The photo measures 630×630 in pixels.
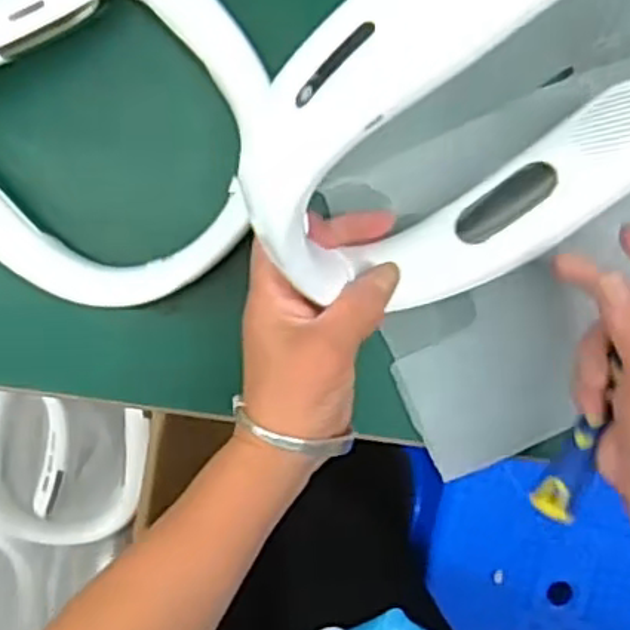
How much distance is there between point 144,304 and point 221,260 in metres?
0.052

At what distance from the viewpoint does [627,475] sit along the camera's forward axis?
0.445 m

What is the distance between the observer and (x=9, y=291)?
50.2 centimetres

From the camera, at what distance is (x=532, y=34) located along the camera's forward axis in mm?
522

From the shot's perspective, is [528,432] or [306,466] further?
[528,432]

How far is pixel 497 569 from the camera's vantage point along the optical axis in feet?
2.933

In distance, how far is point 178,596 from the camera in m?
0.408

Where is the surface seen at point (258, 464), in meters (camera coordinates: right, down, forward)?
(-0.028, 0.075, 0.424)

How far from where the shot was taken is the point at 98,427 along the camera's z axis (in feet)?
3.372

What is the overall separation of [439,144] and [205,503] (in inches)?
10.14

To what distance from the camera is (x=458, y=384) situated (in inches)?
21.86

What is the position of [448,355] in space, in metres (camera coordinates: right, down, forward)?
(0.085, 0.026, 0.554)

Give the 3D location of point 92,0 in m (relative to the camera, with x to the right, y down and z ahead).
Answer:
(-0.125, -0.175, 0.491)

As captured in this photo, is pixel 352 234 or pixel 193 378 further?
pixel 193 378

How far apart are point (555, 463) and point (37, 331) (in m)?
0.309

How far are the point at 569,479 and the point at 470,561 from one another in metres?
0.444

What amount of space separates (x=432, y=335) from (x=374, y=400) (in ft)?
0.181

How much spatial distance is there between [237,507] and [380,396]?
6.24 inches

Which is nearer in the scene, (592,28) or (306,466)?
(306,466)

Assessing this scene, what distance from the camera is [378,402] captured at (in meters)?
0.551

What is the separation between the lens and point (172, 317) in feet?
1.681
